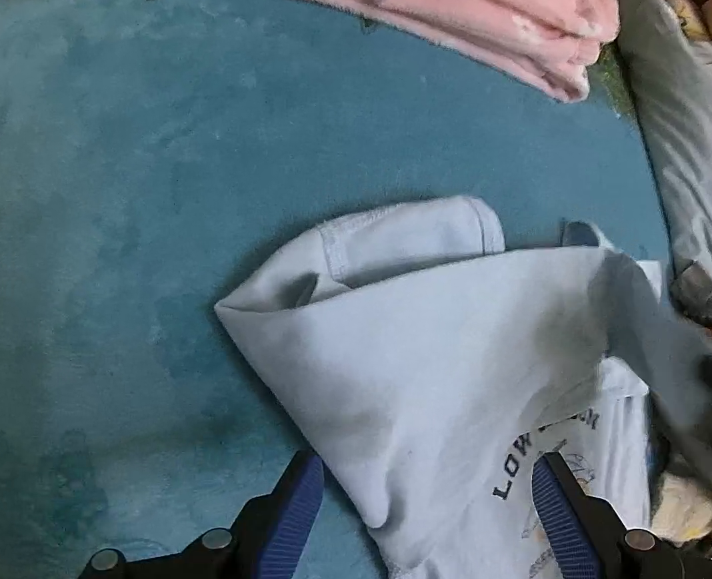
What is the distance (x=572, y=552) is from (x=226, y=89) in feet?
0.679

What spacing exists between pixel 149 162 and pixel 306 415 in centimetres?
11.6

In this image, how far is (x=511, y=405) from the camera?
20.1 centimetres

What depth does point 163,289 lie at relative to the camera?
5.51 inches

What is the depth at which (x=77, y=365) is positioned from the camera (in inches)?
4.68

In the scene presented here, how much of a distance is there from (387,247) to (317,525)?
0.122m

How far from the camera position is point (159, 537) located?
12.0cm

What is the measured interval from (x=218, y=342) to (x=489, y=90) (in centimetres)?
25.1

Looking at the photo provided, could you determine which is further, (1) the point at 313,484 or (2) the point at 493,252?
(2) the point at 493,252

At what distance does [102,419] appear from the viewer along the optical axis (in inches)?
4.73

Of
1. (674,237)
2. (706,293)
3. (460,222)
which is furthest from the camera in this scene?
(674,237)

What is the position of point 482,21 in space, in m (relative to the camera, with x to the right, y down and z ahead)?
(0.072, -0.178, 0.218)

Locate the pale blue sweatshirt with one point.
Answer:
[450,387]

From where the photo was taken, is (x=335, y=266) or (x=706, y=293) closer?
(x=335, y=266)

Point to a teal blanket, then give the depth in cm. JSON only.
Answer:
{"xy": [83, 201], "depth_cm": 12.7}

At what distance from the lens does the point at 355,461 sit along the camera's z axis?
0.149 meters

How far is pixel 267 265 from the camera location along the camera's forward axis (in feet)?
0.491

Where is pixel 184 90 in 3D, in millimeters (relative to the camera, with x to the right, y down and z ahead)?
(-77, -87, 152)

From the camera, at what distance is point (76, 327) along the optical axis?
121 millimetres
